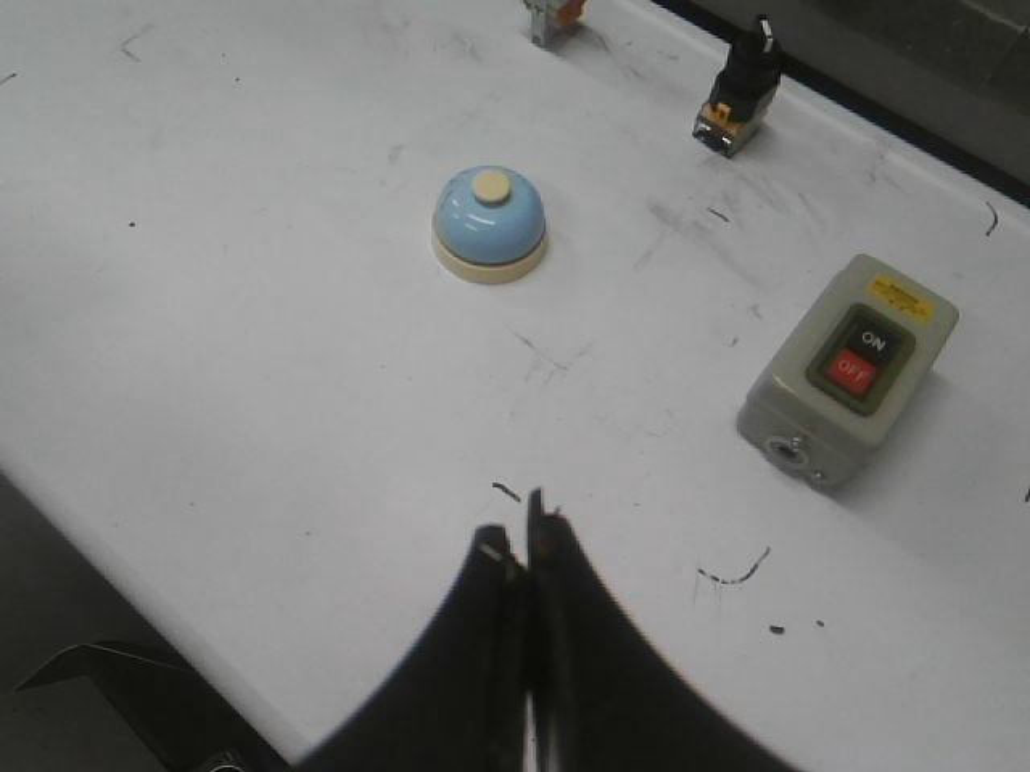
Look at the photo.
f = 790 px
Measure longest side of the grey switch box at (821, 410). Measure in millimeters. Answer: 107 mm
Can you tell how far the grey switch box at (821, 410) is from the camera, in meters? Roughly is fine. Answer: 0.34 m
